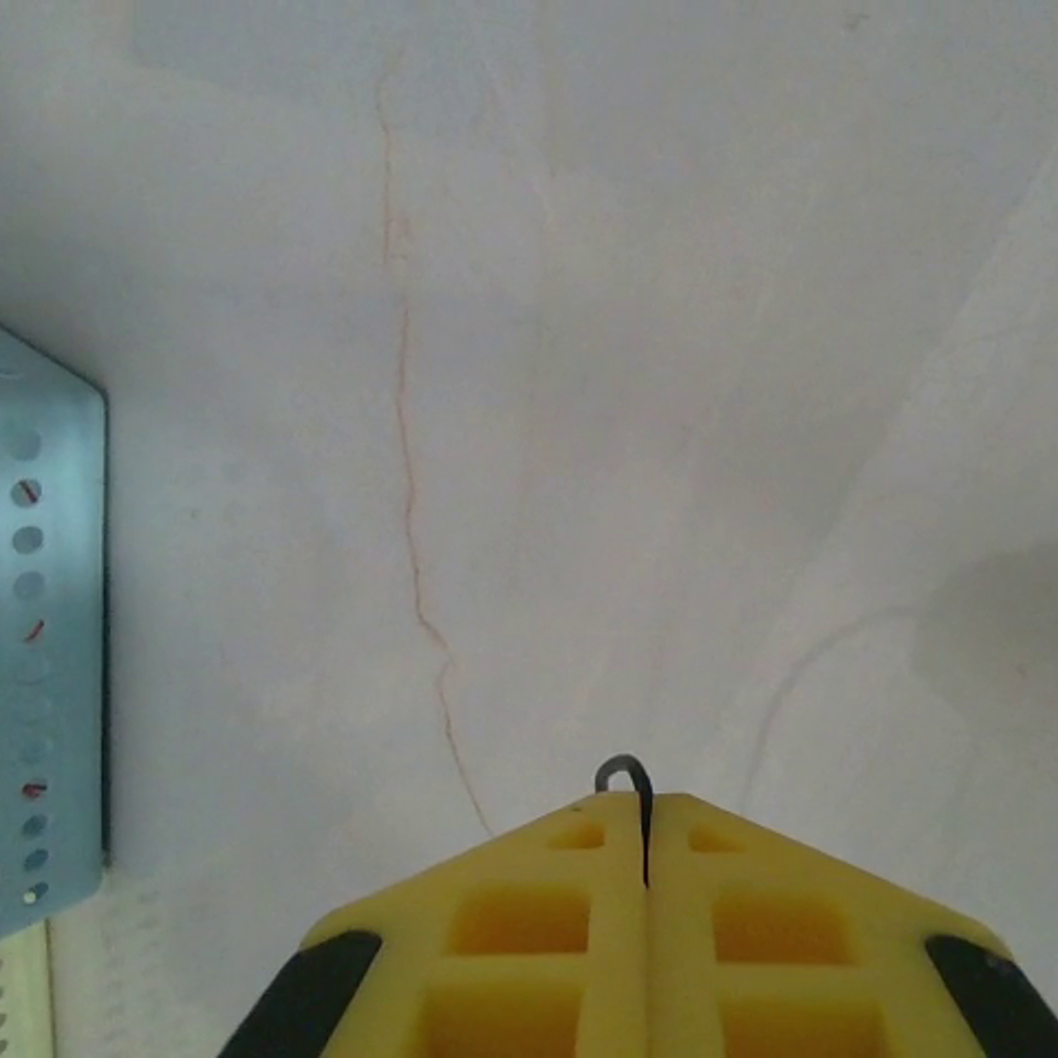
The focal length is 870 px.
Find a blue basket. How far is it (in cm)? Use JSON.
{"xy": [18, 419], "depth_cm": 23.7}
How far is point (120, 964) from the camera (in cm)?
32.9
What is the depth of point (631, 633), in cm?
14.6
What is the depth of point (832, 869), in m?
0.074
